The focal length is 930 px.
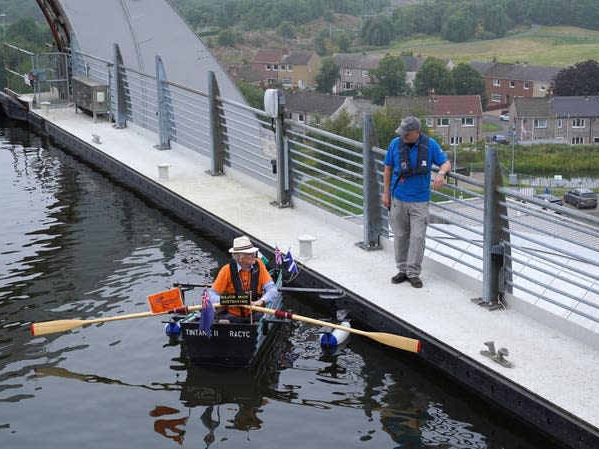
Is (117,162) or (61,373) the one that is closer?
(61,373)

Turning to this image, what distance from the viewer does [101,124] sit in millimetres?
20281

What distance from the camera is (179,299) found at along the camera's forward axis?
8891 millimetres

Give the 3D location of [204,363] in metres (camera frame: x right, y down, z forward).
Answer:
(-0.88, 1.28, 8.62)

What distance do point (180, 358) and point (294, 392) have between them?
1.30 metres

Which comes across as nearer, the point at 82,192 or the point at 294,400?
the point at 294,400

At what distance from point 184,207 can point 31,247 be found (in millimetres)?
2349

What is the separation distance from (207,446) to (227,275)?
1971 mm

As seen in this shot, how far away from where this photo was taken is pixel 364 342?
9254 mm

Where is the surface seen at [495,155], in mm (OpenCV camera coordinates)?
(1861, -655, 8839)

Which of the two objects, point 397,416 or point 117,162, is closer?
point 397,416

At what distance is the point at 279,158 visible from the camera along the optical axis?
12.9m

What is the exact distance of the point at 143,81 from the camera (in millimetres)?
18929

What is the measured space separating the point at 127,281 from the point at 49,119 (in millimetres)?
11194

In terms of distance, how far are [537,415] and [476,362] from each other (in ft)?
2.73

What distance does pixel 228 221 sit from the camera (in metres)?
12.6

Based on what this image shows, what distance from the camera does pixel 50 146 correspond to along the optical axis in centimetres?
1955

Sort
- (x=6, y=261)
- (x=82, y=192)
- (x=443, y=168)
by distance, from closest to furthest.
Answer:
(x=443, y=168) < (x=6, y=261) < (x=82, y=192)

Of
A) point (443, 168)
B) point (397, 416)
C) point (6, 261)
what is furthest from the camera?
point (6, 261)

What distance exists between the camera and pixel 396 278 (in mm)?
9829

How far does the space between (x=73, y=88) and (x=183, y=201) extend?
9306 millimetres

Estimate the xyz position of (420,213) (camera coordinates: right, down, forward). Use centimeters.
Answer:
(124, -11, 958)

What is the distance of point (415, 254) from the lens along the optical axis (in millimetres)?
9656
